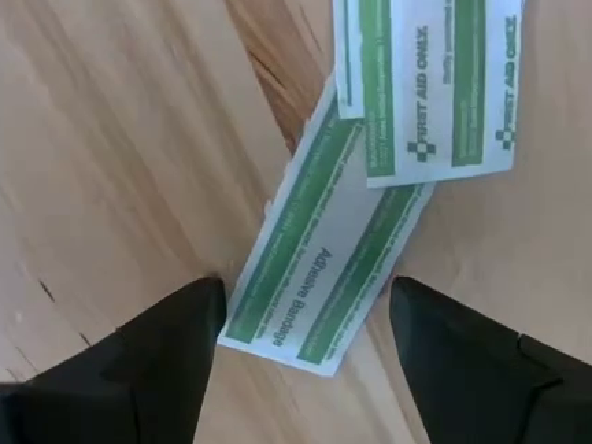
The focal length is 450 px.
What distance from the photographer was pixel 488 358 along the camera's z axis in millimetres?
70

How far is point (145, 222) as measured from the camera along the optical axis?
7.8 cm

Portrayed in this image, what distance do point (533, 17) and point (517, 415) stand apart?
0.213ft

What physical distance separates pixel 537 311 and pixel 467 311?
0.027m

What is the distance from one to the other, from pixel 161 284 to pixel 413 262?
50mm

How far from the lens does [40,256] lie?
0.077m

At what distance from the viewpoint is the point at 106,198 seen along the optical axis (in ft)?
0.248

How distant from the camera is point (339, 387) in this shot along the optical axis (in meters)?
0.099

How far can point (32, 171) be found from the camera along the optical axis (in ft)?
0.235

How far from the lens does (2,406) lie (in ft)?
0.108

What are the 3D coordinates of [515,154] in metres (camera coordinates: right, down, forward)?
(0.042, -0.013, 0.087)

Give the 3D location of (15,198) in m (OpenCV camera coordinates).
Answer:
(-0.048, -0.004, 0.073)

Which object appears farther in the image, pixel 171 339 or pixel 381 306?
pixel 381 306

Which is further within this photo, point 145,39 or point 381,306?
point 381,306

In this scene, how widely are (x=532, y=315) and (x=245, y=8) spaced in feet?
0.288

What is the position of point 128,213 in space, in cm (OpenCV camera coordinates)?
(-3.0, -0.2, 7.7)

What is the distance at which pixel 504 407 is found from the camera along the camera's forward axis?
6.6 centimetres

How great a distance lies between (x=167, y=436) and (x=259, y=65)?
62mm

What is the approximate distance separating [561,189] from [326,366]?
2.36 inches

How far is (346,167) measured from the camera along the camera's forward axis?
0.082 metres
